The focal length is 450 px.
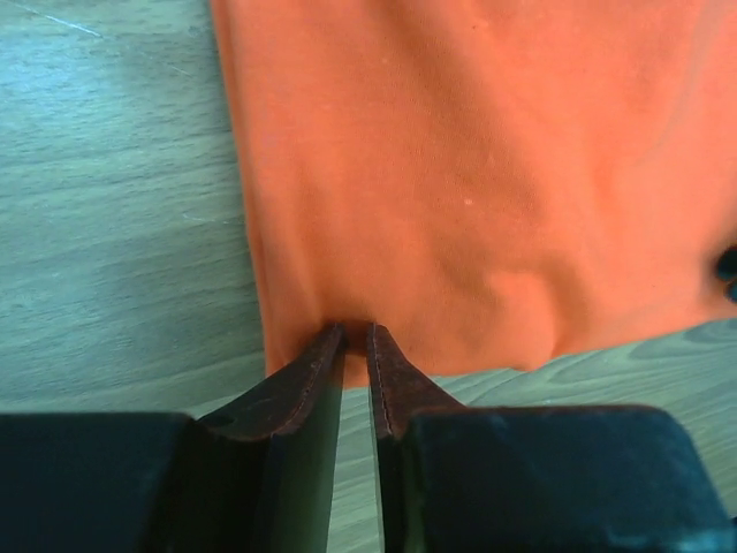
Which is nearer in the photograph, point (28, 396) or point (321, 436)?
point (321, 436)

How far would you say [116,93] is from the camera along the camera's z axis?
0.353 feet

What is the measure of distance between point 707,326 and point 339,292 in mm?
198

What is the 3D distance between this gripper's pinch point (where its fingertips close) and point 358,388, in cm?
2.9

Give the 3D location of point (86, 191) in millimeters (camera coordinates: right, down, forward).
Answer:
(-72, -23, 113)

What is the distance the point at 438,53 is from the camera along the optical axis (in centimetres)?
12.3

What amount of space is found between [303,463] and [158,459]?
1.81 inches

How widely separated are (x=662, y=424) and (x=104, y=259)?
5.09 inches

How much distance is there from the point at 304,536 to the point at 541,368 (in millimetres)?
145

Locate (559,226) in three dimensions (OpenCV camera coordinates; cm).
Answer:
(6.6, -2.0, 15.9)

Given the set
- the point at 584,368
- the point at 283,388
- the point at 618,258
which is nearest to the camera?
the point at 283,388

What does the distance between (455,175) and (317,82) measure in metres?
0.051

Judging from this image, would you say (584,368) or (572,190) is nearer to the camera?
(572,190)

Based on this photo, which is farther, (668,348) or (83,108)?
(668,348)

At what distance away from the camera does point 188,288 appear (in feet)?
0.431

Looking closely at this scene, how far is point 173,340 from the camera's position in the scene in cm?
13.6

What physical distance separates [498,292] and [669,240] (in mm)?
86

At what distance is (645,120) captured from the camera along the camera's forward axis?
0.525ft

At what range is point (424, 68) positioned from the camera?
0.409 feet

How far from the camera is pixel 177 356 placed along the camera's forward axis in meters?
0.138

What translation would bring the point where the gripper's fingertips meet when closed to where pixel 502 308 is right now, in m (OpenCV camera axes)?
(0.053, -0.007, 0.014)

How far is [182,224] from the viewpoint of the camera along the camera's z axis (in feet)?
0.407

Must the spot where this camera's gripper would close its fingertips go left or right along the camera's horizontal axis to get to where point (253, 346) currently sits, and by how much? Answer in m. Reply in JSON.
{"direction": "left", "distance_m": 0.032}

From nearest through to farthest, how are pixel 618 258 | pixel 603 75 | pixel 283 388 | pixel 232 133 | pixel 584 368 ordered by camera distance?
pixel 283 388, pixel 232 133, pixel 603 75, pixel 618 258, pixel 584 368

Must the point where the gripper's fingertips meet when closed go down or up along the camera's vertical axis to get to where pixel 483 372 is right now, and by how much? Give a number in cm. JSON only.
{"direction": "down", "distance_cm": 2.1}

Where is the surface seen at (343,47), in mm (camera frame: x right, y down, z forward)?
(-7, -61, 117)

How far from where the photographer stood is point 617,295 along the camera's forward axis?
18.5 centimetres
